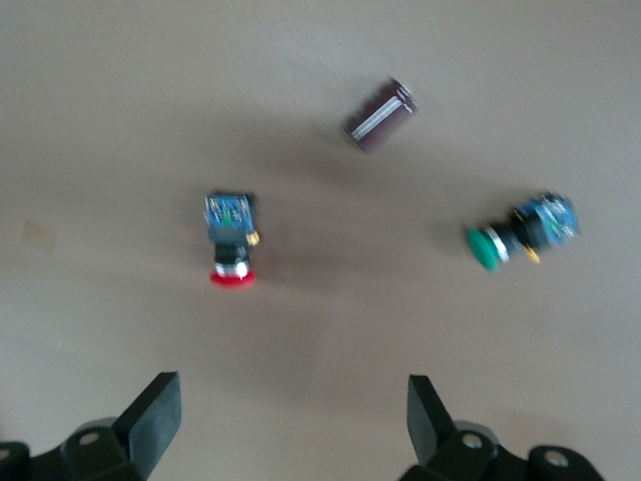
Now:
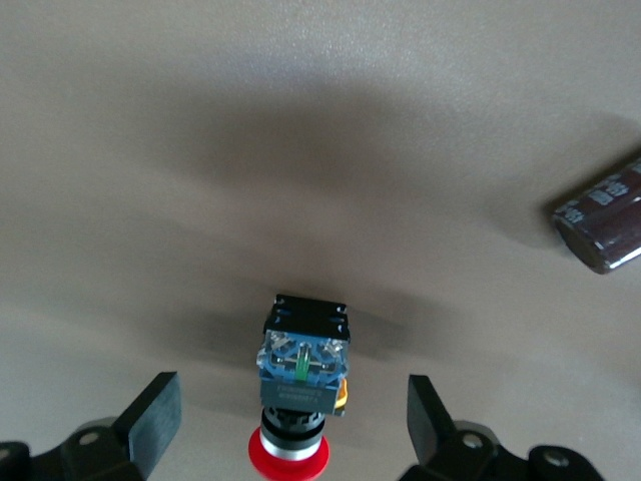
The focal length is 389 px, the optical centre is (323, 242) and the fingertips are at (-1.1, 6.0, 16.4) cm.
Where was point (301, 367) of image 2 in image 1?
[227, 218]
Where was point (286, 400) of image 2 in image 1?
[221, 237]
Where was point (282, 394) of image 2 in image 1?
[219, 234]
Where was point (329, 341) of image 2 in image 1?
[238, 201]
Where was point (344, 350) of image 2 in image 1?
[248, 207]
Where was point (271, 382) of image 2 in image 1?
[213, 228]
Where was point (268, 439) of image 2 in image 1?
[219, 266]
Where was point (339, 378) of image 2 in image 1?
[248, 223]
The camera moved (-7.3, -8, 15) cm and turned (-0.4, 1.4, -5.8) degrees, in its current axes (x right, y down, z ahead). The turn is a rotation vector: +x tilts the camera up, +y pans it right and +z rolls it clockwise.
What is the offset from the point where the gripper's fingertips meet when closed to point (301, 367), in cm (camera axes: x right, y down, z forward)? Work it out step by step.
Same point in image 1: (227, 218)
Lens distortion: small
With the camera's turn undone = (227, 218) rotated by (0.4, -1.4, 5.8) degrees = (220, 205)
Shift in y = 205 − 367 = -162 px
Pixels from centre = 205 − 242 = -37 px
Depth = (focal length × move down − pixels from centre × move ahead) ÷ shift = (389 × (-8) − (-37) × 15) ÷ (-162) = (-3112 − (-555)) ÷ (-162) = -2557 ÷ (-162) = 15.8 cm
Right of the camera = (x − centre x) × depth ÷ focal length = (301 − 323) × 15.8 ÷ 389 = -0.9 cm
Down from the camera = (y − centre y) × depth ÷ focal length = (367 − 242) × 15.8 ÷ 389 = 5.1 cm
From the fingertips = (right, down, depth) − fingertips = (-0.9, 5.1, 15.8) − (-1.1, 6.0, 16.4) = (0.2, -0.9, -0.6) cm
Would closing now pinch that exact spot? yes
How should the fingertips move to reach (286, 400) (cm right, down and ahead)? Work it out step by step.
Same point in image 1: (221, 237)
Lens distortion: small
With the camera's turn undone = (221, 237) rotated by (0.4, -1.4, 5.8) degrees = (212, 223)
Shift in y = 223 − 400 = -177 px
Pixels from centre = 223 − 242 = -19 px
Depth = (focal length × move down − pixels from centre × move ahead) ÷ shift = (389 × (-8) − (-19) × 15) ÷ (-177) = (-3112 − (-285)) ÷ (-177) = -2827 ÷ (-177) = 16.0 cm
Right of the camera = (x − centre x) × depth ÷ focal length = (286 − 323) × 16.0 ÷ 389 = -1.5 cm
Down from the camera = (y − centre y) × depth ÷ focal length = (400 − 242) × 16.0 ÷ 389 = 6.5 cm
From the fingertips = (right, down, depth) − fingertips = (-1.5, 6.5, 16.0) − (-1.1, 6.0, 16.4) = (-0.4, 0.5, -0.4) cm
Would closing now pinch that exact spot? yes
